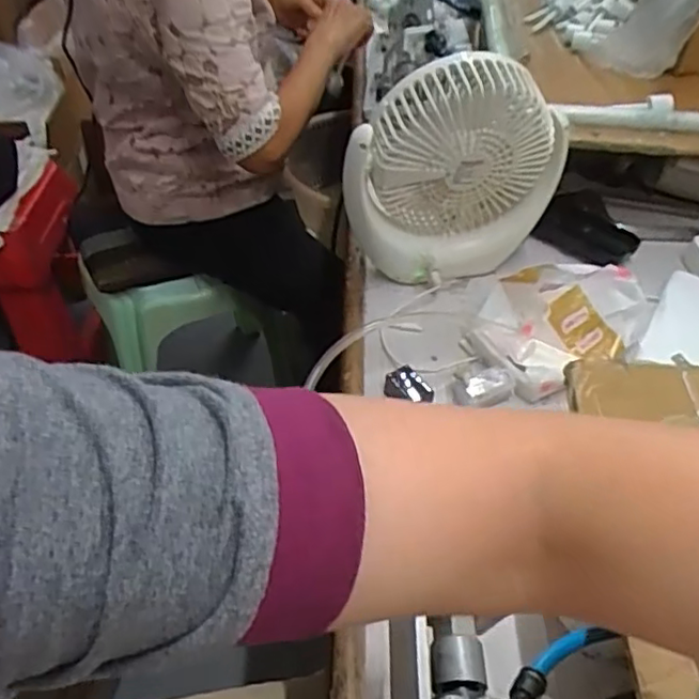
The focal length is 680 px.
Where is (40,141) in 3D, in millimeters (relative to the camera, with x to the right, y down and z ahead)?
(-665, -447, 1451)

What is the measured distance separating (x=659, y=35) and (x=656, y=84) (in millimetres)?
76

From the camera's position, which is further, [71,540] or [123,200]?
[123,200]

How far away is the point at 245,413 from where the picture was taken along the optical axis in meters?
0.182

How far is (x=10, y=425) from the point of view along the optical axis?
16.0cm

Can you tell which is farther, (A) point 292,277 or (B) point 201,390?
(A) point 292,277

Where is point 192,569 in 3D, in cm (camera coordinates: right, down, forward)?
(-3.8, 5.4, 16.5)

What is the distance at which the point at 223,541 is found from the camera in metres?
0.164

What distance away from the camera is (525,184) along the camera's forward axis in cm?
63.8

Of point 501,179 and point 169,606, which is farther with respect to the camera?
point 501,179

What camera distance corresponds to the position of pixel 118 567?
6.32 inches

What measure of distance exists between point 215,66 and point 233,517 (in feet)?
2.396

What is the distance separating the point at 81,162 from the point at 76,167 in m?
0.034

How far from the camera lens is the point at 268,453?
0.175 m

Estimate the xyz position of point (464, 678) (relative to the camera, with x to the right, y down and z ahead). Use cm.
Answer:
(6.0, 17.1, 35.2)

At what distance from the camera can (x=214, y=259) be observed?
3.670 feet

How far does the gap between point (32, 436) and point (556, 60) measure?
0.783 m

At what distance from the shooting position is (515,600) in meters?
0.202

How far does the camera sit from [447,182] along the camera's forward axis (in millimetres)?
607

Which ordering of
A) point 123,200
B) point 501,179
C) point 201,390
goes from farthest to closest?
point 123,200
point 501,179
point 201,390

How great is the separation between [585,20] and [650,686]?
0.792 m

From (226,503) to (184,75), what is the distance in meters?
0.759

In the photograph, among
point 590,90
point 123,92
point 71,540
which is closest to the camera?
point 71,540
